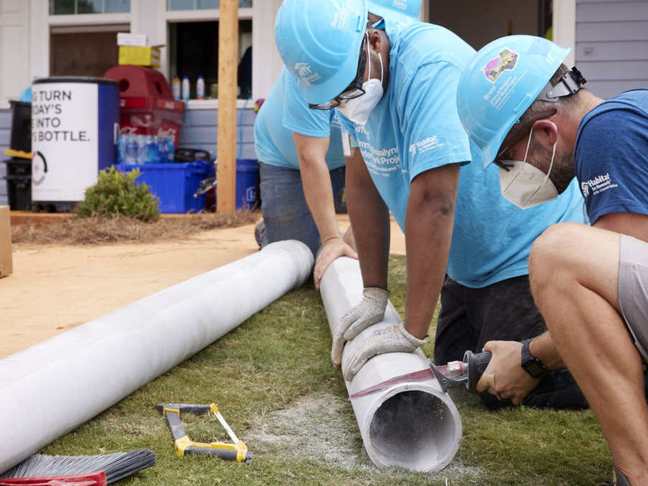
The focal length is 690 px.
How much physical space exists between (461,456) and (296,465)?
42cm

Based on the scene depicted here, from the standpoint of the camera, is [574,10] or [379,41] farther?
[574,10]

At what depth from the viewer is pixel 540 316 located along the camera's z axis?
2096 millimetres

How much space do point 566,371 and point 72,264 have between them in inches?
130

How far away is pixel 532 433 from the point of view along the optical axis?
1.91 m

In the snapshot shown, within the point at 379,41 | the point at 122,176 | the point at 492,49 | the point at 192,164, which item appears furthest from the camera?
the point at 192,164

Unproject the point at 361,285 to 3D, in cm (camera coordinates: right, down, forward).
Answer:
(15, 17, 268)

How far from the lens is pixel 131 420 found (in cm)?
191

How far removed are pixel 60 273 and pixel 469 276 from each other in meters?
2.50

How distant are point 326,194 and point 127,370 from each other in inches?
64.0

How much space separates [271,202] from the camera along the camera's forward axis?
392 centimetres

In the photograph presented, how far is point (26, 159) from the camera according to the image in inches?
286

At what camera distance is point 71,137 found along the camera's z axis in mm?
6796

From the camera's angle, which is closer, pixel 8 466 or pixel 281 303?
pixel 8 466

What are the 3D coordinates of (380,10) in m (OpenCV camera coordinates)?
(0.30, -1.23, 3.63)

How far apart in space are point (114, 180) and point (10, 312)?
297cm

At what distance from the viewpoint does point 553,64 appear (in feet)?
4.78

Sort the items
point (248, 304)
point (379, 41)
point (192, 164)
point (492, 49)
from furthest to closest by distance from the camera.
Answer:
point (192, 164) > point (248, 304) > point (379, 41) > point (492, 49)

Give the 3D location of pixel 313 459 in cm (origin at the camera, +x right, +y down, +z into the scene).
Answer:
(-3, 54, 171)

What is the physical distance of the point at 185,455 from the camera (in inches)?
65.9

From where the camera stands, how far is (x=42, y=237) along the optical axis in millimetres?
5246

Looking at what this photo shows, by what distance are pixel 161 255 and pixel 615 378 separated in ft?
11.6

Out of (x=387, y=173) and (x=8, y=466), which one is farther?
(x=387, y=173)
